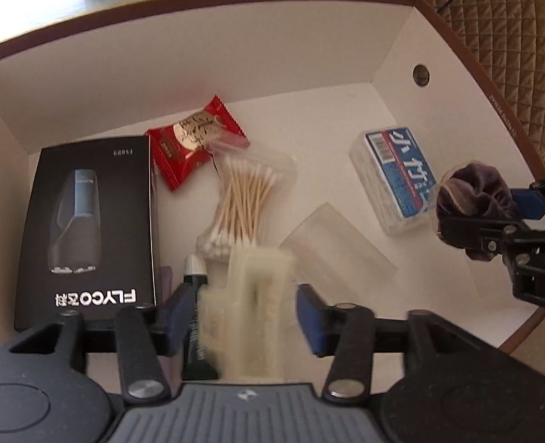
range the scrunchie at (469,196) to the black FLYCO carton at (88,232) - 21.3 centimeters
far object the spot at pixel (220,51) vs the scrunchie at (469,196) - The spot at pixel (220,51)
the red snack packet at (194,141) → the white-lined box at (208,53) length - 6.4 centimeters
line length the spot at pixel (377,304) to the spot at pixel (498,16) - 54.8 centimeters
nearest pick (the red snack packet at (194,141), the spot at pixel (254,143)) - The red snack packet at (194,141)
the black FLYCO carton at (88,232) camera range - 16.8 centimeters
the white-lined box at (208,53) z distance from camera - 21.8 centimeters
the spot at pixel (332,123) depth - 29.8 centimeters
